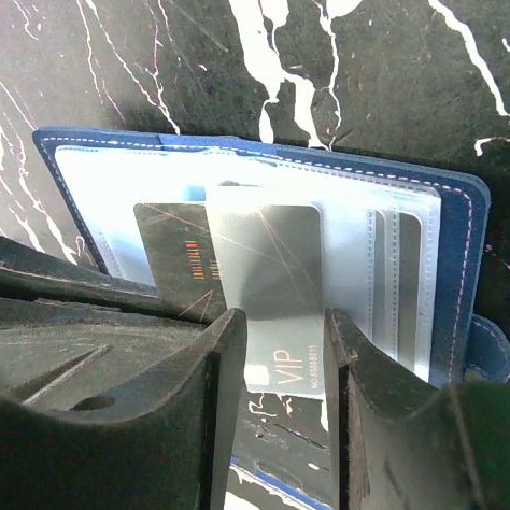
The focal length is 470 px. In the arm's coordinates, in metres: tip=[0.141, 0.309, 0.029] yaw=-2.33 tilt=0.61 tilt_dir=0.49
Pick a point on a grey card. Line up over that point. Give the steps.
Grey card: at (266, 236)
Spot straight below the gripper: (291, 307)
Error right in the picture ≈ -0.008 m
Error up in the picture ≈ 0.027 m
Picture right, in the arm's axes = (cos(yaw), sin(yaw)) = (cos(-2.33), sin(-2.33)) = (-0.688, -0.725)
Picture up, in the arm's axes = (-sin(yaw), cos(yaw)) = (0.725, -0.688)
Move = error right × picture right + error up × picture up = -0.008 × (-0.688, -0.725) + 0.027 × (0.725, -0.688) = (0.025, -0.013) m
Goal = tip + move = (0.141, 0.309) + (0.025, -0.013) = (0.166, 0.296) m
Distance to move = √(0.025² + (-0.013)²) = 0.028 m
Lined up before the move (within 0.02 m)? 0.028 ≥ 0.02, so no
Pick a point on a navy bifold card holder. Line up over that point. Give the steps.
Navy bifold card holder: at (234, 209)
Spot straight below the gripper: (291, 307)
Error right in the picture ≈ -0.017 m
Error up in the picture ≈ 0.034 m
Picture right, in the arm's axes = (cos(yaw), sin(yaw)) = (cos(-2.33), sin(-2.33)) = (-0.688, -0.725)
Picture up, in the arm's axes = (-sin(yaw), cos(yaw)) = (0.725, -0.688)
Move = error right × picture right + error up × picture up = -0.017 × (-0.688, -0.725) + 0.034 × (0.725, -0.688) = (0.036, -0.011) m
Goal = tip + move = (0.141, 0.309) + (0.036, -0.011) = (0.177, 0.298) m
Distance to move = √(0.036² + (-0.011)²) = 0.038 m
Lined up before the move (within 0.02 m)? 0.038 ≥ 0.02, so no
